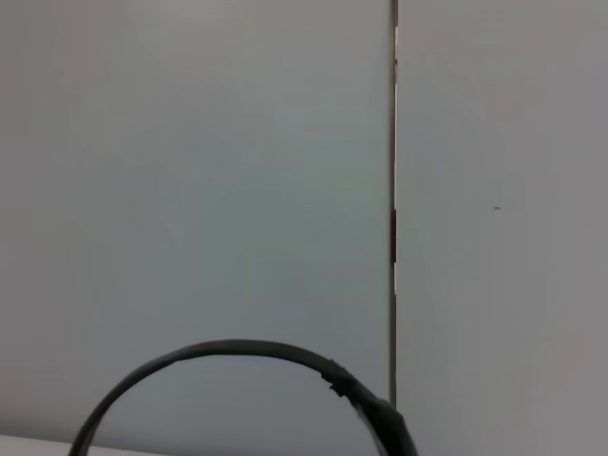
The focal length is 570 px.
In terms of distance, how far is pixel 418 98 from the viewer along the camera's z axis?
44.3 cm

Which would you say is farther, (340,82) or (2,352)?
(2,352)

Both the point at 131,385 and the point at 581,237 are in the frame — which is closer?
the point at 581,237

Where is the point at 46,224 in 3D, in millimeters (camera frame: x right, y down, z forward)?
(-245, -4, 538)

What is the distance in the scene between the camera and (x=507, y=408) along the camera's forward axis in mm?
421

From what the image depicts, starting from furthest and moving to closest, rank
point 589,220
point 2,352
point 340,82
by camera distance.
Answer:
point 2,352
point 340,82
point 589,220

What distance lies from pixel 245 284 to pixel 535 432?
24.6 centimetres

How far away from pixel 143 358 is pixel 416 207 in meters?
0.270

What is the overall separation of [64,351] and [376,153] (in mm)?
336

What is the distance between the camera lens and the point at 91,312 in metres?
0.524

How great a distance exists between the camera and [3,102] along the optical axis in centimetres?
55.1

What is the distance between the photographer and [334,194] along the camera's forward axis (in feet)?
1.512

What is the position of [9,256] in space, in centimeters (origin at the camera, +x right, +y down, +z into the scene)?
(-28.4, 2.5, 54.8)

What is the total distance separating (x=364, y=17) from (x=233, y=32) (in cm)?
11.2

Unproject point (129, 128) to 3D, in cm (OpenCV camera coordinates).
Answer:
(-16.1, -9.0, 51.5)

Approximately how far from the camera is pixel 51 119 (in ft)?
1.763

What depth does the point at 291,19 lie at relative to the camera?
18.66 inches

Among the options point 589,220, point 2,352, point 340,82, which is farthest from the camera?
point 2,352

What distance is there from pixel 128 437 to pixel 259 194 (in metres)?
0.243

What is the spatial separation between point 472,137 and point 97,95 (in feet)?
1.086

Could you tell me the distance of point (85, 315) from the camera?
0.526 m

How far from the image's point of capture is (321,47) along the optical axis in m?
0.466

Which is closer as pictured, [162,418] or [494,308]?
[494,308]
